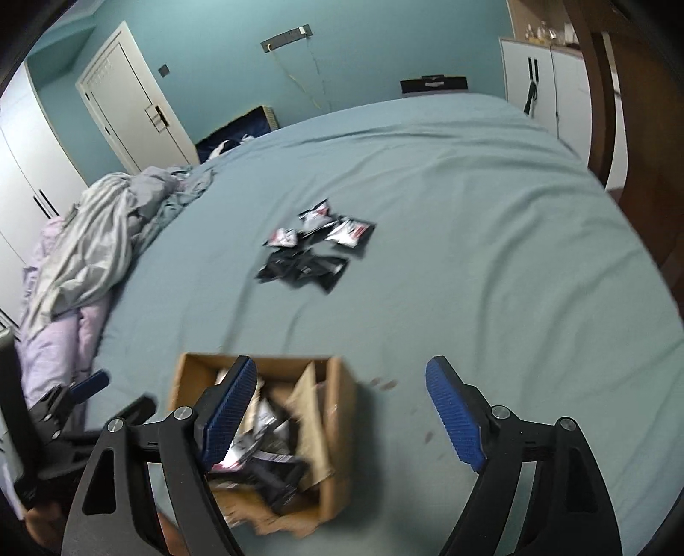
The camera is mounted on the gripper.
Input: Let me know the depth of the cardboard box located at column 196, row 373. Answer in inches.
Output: About 9.6 inches
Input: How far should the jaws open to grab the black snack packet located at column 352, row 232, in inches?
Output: About 2.0 inches
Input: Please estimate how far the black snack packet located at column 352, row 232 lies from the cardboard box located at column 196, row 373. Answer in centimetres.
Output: About 26.4 centimetres
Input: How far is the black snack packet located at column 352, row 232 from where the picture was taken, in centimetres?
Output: About 35.2 centimetres
